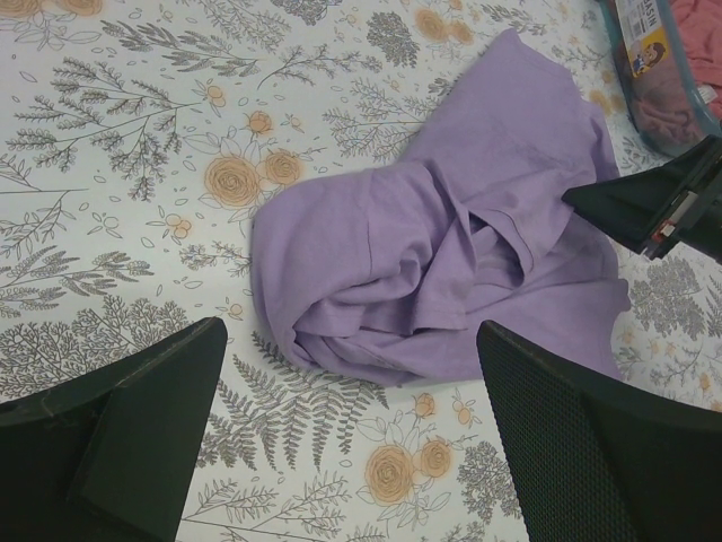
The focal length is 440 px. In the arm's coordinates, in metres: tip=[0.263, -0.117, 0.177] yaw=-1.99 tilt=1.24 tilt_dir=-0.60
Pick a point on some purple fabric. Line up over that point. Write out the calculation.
Purple fabric: pixel (381, 268)
Where the gripper would land: (236, 370)
Gap right in the image ≈ 0.072 m
Gap up in the image ≈ 0.064 m
Image right, in the arm's axes = (cos(yaw), sin(yaw)) = (cos(-1.99), sin(-1.99)) = (-0.407, -0.913)
Image up, in the arm's axes = (-sin(yaw), cos(yaw)) = (0.913, -0.407)
Move = gap right × image right + gap up × image up = 0.072 × (-0.407, -0.913) + 0.064 × (0.913, -0.407) = (0.029, -0.092) m
New position = tip + move = (0.263, -0.117) + (0.029, -0.092) = (0.292, -0.209) m
Distance to move = √(0.029² + (-0.092)²) = 0.096 m
Lined up before moving (within 0.02 m)? 0.096 ≥ 0.02, so no
